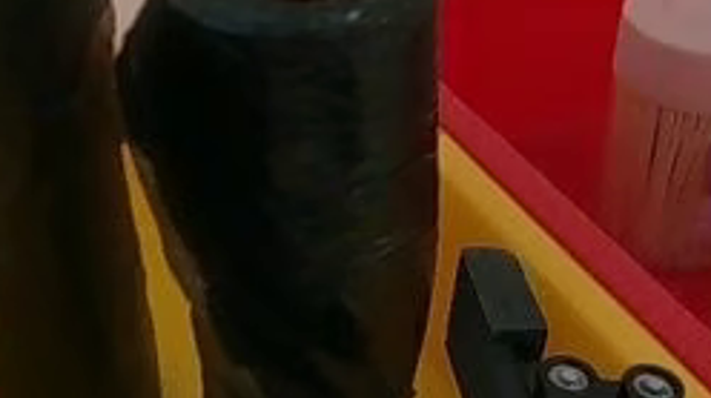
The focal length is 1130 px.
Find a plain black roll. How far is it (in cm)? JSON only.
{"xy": [7, 153], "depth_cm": 25.4}
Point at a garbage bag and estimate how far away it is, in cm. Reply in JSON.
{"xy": [290, 210], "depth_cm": 18.9}
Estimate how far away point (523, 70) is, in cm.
43.1
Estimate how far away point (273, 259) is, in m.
0.197
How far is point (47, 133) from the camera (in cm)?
25.4
